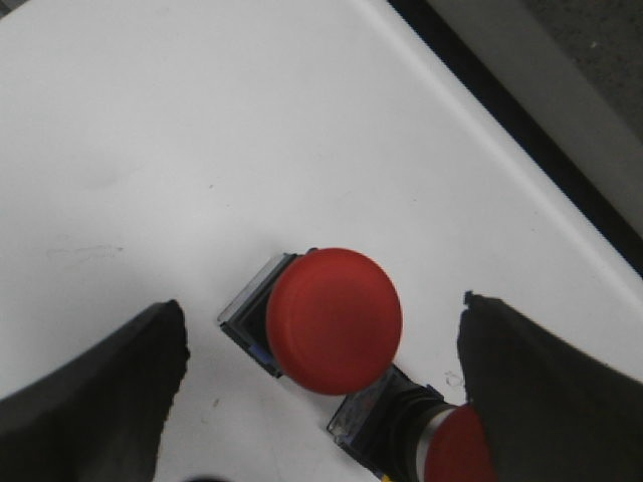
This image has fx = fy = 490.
(1) From where this photo was taken, how far away is the point at x=216, y=371 in centimeters? Leave out the unit.
Solution: 19.0
(2) 15 cm: is the point at x=462, y=400 farther than that from the camera? (Y/N)
Solution: Y
(3) How far back from the lens is the point at x=442, y=253 in centimeters? Leave out the unit.
Solution: 23.4
(4) What's the range from the camera to the point at x=406, y=323 in centimeters? Leave out the unit.
Solution: 22.1
(5) How far away from the viewer does the point at x=362, y=81 sit in centimeters? Leave out the unit.
Solution: 23.3
(6) The point at x=551, y=38 — depth in centimeters? Leave out the unit.
Solution: 20.7
